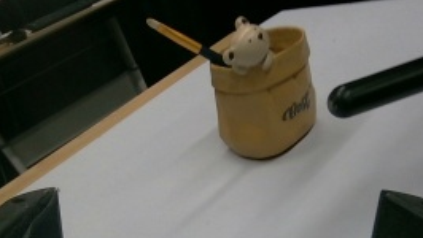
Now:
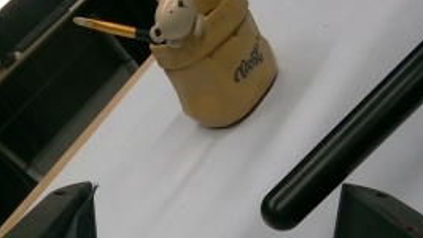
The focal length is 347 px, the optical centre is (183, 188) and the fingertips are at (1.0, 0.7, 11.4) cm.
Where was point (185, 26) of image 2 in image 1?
[256, 57]
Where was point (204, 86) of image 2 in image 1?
[253, 116]
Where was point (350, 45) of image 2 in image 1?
[388, 115]
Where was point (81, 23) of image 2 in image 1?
[154, 26]
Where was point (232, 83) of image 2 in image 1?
[279, 120]
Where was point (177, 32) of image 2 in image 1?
[247, 60]
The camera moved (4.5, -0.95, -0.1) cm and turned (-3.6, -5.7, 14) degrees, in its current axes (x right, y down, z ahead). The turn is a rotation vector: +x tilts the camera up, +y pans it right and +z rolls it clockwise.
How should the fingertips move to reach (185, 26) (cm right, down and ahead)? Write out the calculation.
In image 1: (256, 57)
Lens distortion: small
With the camera's turn undone = (256, 57) rotated by (3.6, 5.7, -14) degrees = (256, 9)
Shift in x = 256 - 185 = 71 px
Pixels from centre = 256 - 183 = 73 px
Depth = (focal length * move right - pixels from centre * move ahead) / shift = (347 * 4.5 - 73 * (-0.1)) / 71 = (1561.5 - (-7.3)) / 71 = 1568.8 / 71 = 22.1 cm
Right of the camera = (x - centre x) * depth / focal length = (185 - 183) * 22.1 / 347 = 0.1 cm
Down from the camera = (y - centre y) * depth / focal length = (26 - 188) * 22.1 / 347 = -10.3 cm
From the fingertips = (right, down, depth) - fingertips = (0.1, -10.3, 22.1) - (1.0, 0.7, 11.4) = (-0.9, -11.0, 10.7) cm
Between the fingers? no
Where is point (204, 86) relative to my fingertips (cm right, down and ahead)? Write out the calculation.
In image 1: (253, 116)
Lens distortion: small
With the camera's turn undone = (253, 116) rotated by (3.6, 5.7, -14) degrees = (268, 71)
Shift in x = 268 - 204 = 64 px
Pixels from centre = 268 - 183 = 85 px
Depth = (focal length * move right - pixels from centre * move ahead) / shift = (347 * 4.5 - 85 * (-0.1)) / 64 = (1561.5 - (-8.5)) / 64 = 1570 / 64 = 24.5 cm
Right of the camera = (x - centre x) * depth / focal length = (204 - 183) * 24.5 / 347 = 1.5 cm
Down from the camera = (y - centre y) * depth / focal length = (86 - 188) * 24.5 / 347 = -7.2 cm
From the fingertips = (right, down, depth) - fingertips = (1.5, -7.2, 24.5) - (1.0, 0.7, 11.4) = (0.5, -7.9, 13.1) cm
Between the fingers? no
